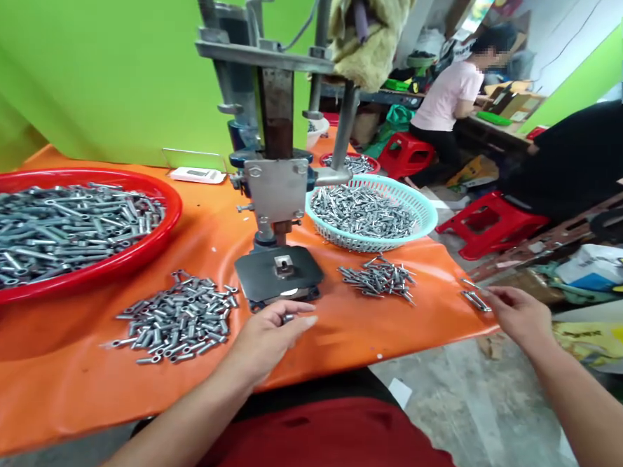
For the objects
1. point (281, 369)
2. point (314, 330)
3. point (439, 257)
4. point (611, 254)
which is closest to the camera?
point (281, 369)

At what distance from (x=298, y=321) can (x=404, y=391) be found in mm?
924

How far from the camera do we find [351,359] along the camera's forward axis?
11.85 inches

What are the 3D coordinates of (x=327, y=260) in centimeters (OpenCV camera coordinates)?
(3.4, 7.5, 44.2)

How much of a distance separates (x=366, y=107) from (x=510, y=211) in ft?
7.20

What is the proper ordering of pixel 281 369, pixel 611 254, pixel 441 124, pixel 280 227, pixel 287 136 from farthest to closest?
pixel 441 124, pixel 611 254, pixel 281 369, pixel 280 227, pixel 287 136

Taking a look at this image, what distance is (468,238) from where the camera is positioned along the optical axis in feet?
4.15

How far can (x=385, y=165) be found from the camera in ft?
6.29

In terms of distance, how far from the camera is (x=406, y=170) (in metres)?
1.74

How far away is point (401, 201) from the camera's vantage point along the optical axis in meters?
0.55

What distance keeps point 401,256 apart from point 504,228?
115.9cm

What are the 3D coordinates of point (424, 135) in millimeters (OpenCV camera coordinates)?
(922, -1056, 1711)

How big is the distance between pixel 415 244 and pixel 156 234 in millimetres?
492

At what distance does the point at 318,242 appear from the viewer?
479mm

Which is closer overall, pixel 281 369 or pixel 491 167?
pixel 281 369

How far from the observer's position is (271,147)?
172 millimetres

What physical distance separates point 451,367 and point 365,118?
9.229 ft

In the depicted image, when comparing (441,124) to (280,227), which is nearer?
(280,227)

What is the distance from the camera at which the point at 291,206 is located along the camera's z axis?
230 millimetres

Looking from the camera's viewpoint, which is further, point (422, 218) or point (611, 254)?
point (611, 254)

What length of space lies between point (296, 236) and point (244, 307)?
218mm

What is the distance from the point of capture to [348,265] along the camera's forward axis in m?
0.43

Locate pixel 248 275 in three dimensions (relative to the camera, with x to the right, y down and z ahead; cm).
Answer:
(-10.4, 9.4, 37.5)
